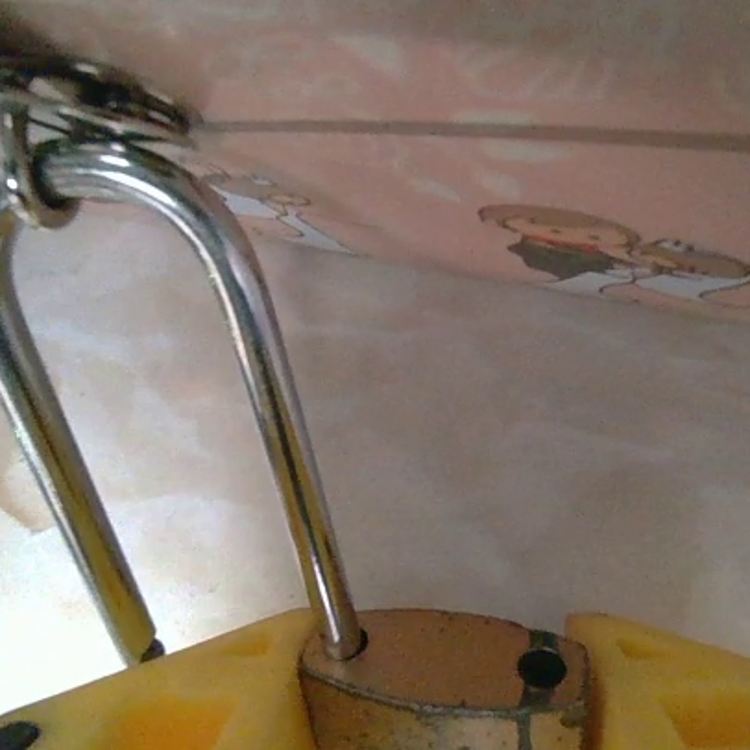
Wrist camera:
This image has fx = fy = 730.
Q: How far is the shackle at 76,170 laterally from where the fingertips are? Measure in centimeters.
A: left: 2.9
